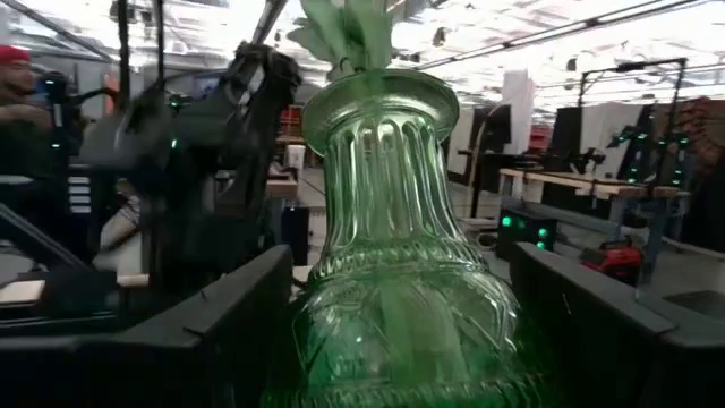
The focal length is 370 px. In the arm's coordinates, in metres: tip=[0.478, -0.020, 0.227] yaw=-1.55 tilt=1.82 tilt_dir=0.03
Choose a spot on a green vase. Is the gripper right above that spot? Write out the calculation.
Green vase: at (411, 336)
Spot straight below the gripper: (396, 262)
Error right in the picture ≈ 0.000 m
Error up in the picture ≈ -0.037 m
Picture right, in the arm's axes = (cos(yaw), sin(yaw)) = (cos(-1.55), sin(-1.55)) = (0.021, -1.000)
Picture up, in the arm's axes = (-sin(yaw), cos(yaw)) = (1.000, 0.021)
Move = error right * picture right + error up * picture up = 0.000 * (0.021, -1.000) + (-0.037) * (1.000, 0.021) = (-0.037, -0.001) m
Target = tip + move = (0.478, -0.020) + (-0.037, -0.001) = (0.441, -0.021) m
Length of the move = sqrt((-0.037)^2 + (-0.001)^2) = 0.037 m
Lined up (within 0.02 m)? 0.037 >= 0.02, so no
